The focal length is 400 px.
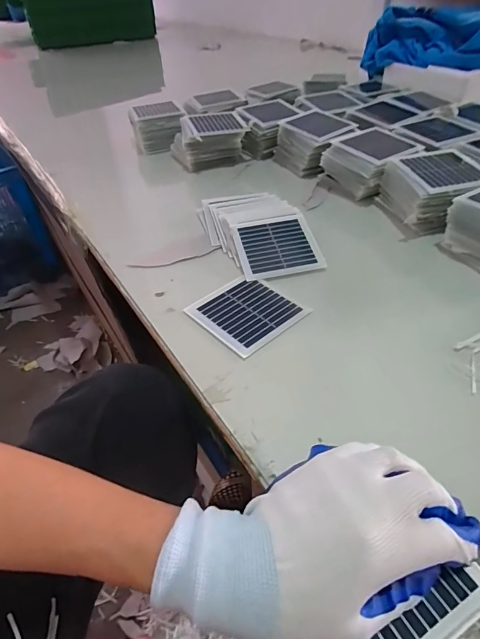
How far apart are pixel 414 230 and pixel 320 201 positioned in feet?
0.473

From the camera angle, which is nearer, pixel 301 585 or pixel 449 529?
pixel 301 585

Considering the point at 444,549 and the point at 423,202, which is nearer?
the point at 444,549

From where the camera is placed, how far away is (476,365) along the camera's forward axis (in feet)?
1.126

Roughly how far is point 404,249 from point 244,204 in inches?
8.43

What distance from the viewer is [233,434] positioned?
30.6 cm

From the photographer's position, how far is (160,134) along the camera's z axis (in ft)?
2.407

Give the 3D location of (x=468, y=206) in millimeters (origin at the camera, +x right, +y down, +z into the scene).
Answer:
(247, -122, 430)

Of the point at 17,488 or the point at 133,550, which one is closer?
the point at 133,550

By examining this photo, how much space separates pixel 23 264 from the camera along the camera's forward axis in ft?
5.573

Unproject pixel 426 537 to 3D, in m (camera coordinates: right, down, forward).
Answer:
(0.095, 0.112, 0.203)

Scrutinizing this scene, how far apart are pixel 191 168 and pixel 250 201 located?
0.200 m

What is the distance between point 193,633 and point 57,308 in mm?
1279

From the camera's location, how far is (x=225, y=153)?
68.0cm

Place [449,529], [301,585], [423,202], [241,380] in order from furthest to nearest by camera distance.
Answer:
[423,202] > [241,380] > [449,529] > [301,585]

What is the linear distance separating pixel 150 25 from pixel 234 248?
2137mm

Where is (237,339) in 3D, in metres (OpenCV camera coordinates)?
(-0.003, 0.019, 0.376)

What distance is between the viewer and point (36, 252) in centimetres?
169.1

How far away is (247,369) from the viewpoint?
13.84 inches

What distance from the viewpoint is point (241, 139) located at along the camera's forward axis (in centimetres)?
67.2

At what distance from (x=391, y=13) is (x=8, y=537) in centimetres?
104.0

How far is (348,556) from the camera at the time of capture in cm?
19.2

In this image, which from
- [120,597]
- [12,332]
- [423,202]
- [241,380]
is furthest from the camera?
[12,332]
